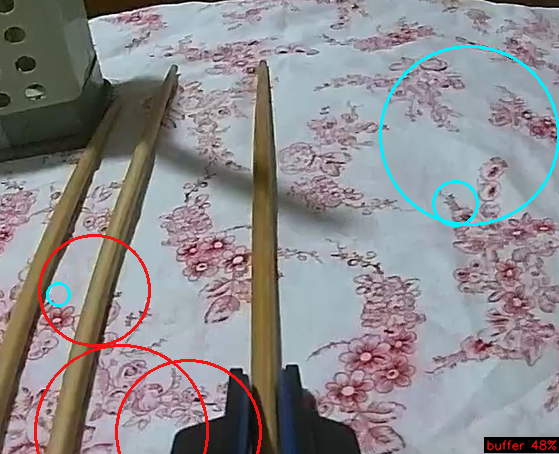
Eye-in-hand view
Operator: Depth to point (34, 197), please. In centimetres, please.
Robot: 19.2 cm
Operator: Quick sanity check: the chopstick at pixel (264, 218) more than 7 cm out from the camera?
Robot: Yep
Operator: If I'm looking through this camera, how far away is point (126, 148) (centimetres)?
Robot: 21.1 cm
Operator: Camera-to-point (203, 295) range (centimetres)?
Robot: 15.5 cm
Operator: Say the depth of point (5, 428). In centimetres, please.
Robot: 12.3 cm
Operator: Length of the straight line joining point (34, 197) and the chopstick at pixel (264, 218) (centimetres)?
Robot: 9.8 cm
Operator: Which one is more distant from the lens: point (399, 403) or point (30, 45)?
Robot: Point (30, 45)
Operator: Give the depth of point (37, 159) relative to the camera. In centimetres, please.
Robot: 21.1 cm
